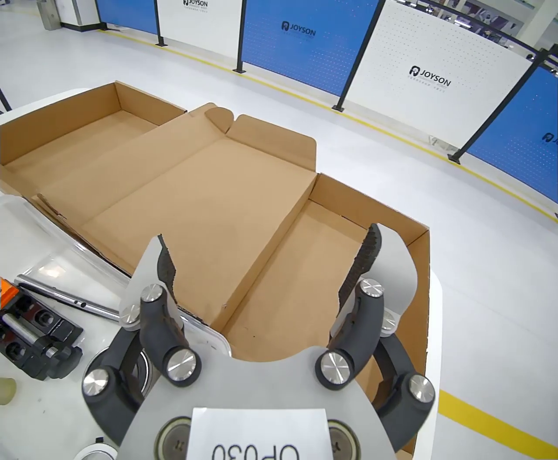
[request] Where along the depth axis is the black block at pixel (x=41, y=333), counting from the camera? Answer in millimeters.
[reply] 208 millimetres
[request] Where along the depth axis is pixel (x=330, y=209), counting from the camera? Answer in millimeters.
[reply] 418 millimetres
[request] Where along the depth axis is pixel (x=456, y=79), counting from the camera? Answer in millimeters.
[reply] 1709 millimetres
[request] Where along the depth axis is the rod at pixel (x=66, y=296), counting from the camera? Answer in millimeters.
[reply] 250 millimetres
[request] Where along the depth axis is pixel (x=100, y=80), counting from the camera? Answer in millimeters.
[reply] 1984 millimetres
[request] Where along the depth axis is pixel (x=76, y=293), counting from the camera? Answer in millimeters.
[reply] 253 millimetres
